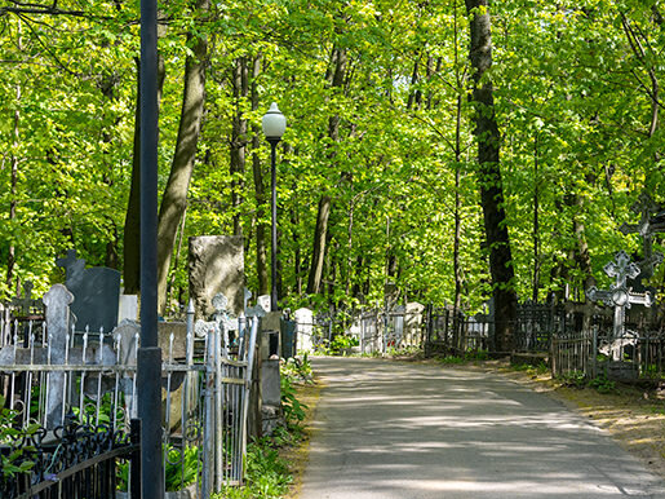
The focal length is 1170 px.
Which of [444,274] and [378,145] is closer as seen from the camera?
[378,145]

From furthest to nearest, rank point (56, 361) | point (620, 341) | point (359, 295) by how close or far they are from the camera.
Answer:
point (359, 295) → point (620, 341) → point (56, 361)

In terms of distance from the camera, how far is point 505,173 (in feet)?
90.4

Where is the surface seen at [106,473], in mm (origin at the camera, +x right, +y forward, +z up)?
(-1022, 5474, -1022)

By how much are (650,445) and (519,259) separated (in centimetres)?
2256

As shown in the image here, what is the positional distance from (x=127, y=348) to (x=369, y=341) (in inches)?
1197

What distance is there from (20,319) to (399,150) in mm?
21175

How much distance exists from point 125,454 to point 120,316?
6.78 meters

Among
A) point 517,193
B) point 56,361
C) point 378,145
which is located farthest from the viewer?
point 378,145

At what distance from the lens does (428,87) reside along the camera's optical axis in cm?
3343

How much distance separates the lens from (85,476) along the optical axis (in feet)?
17.0

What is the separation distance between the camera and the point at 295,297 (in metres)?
40.5

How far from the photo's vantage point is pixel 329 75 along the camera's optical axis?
36.7 metres

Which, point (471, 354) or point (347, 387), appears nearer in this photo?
point (347, 387)

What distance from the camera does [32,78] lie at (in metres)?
23.8

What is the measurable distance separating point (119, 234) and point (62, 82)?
30.9ft

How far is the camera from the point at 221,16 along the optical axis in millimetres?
17240

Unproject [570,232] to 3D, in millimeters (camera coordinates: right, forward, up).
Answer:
(6226, 30353, 463)

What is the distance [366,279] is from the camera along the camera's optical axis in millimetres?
49196

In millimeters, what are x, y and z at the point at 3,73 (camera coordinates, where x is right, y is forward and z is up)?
(-5984, 22355, 3222)

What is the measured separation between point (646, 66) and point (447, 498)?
13.0 meters

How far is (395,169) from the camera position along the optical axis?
3565 cm

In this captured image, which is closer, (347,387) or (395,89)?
(347,387)
